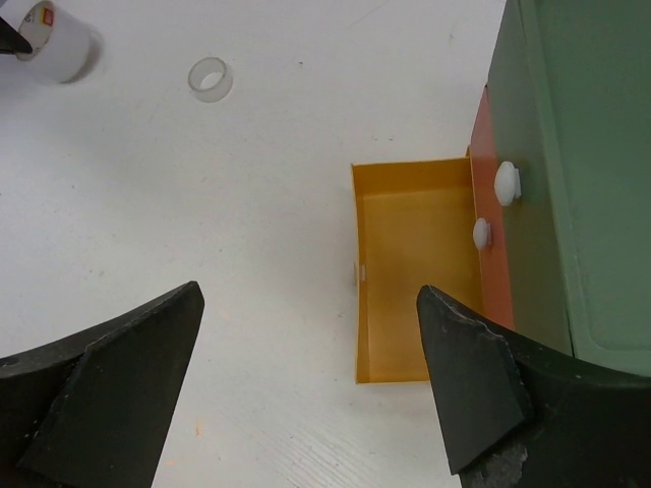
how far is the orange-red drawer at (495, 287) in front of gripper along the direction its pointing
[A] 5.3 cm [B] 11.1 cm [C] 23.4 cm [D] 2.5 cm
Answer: A
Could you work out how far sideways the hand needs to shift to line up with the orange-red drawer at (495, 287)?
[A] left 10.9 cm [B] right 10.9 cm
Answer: B
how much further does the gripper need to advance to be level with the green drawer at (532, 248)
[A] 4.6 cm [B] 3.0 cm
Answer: B
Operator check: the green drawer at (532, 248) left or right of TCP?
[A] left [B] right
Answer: B
